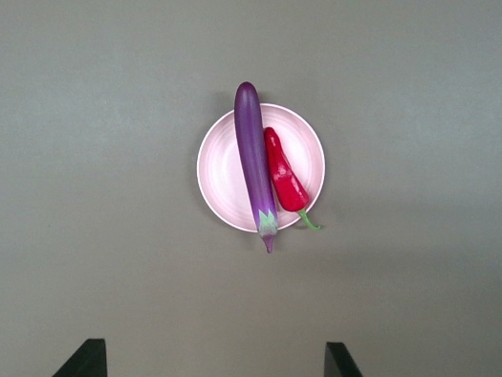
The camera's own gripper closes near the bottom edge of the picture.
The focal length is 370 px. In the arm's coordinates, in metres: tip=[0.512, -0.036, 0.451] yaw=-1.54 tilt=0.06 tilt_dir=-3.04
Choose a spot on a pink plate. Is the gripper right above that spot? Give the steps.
Pink plate: at (220, 170)
Where the gripper would land: (231, 223)
Error right in the image: about -0.015 m
Error up in the image: about 0.084 m
Image right, in the arm's axes = (cos(yaw), sin(yaw)) = (cos(-1.54), sin(-1.54)) = (0.031, -1.000)
Image up, in the arm's axes = (-sin(yaw), cos(yaw)) = (1.000, 0.031)
Move = error right * image right + error up * image up = -0.015 * (0.031, -1.000) + 0.084 * (1.000, 0.031) = (0.084, 0.018) m
Target = tip + move = (0.512, -0.036) + (0.084, 0.018) = (0.596, -0.018) m
Length of the move = sqrt(0.084^2 + 0.018^2) = 0.086 m
Lined up (within 0.02 m)? 0.086 >= 0.02, so no
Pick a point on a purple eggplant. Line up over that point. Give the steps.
Purple eggplant: at (248, 111)
Where the gripper would land: (231, 223)
Error right in the image: about 0.028 m
Error up in the image: about 0.165 m
Image right, in the arm's axes = (cos(yaw), sin(yaw)) = (cos(-1.54), sin(-1.54)) = (0.031, -1.000)
Image up, in the arm's axes = (-sin(yaw), cos(yaw)) = (1.000, 0.031)
Move = error right * image right + error up * image up = 0.028 * (0.031, -1.000) + 0.165 * (1.000, 0.031) = (0.166, -0.023) m
Target = tip + move = (0.512, -0.036) + (0.166, -0.023) = (0.678, -0.059) m
Length of the move = sqrt(0.166^2 + (-0.023)^2) = 0.168 m
Lined up already (within 0.02 m)? 0.168 >= 0.02, so no
